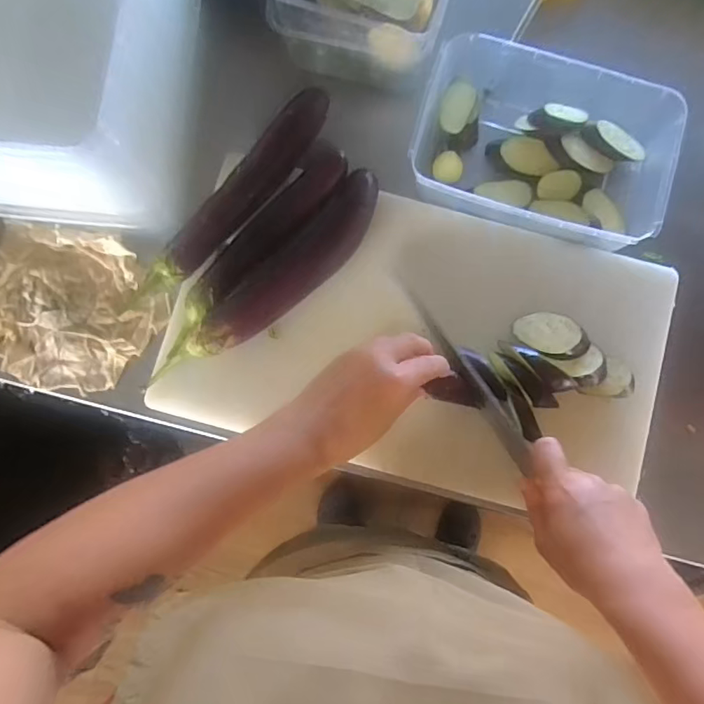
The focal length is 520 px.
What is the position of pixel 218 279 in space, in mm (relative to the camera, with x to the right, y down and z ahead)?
(-110, -59, 456)

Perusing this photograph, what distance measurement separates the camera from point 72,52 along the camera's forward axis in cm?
49.6

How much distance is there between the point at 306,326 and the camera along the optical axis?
1.569ft

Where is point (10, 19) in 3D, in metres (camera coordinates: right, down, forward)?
(-0.263, -0.257, 0.447)

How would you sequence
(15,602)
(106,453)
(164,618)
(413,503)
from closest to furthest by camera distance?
(164,618), (15,602), (106,453), (413,503)

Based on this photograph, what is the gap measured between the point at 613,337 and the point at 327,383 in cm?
26.3

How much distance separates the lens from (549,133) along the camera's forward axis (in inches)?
19.34

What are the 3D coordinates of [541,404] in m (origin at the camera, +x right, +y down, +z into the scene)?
(0.162, 0.046, 0.422)

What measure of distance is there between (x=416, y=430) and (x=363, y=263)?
158mm

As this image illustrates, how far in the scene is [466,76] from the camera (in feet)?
1.702

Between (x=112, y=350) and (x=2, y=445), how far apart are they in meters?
0.497

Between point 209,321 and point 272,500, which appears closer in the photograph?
point 272,500

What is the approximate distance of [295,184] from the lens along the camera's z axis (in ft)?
1.542

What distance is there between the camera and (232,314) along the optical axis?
46.0 cm

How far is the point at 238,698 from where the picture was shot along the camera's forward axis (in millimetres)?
182

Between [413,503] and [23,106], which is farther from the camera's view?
[413,503]

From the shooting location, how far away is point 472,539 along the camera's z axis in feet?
3.919

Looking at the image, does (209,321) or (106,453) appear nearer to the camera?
(209,321)

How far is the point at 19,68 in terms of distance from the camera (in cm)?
45.5

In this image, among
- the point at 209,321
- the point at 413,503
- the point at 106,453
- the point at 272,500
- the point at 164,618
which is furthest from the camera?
the point at 413,503

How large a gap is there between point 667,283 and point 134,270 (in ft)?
1.589

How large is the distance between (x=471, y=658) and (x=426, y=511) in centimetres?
116.4

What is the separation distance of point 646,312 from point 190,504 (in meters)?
0.406
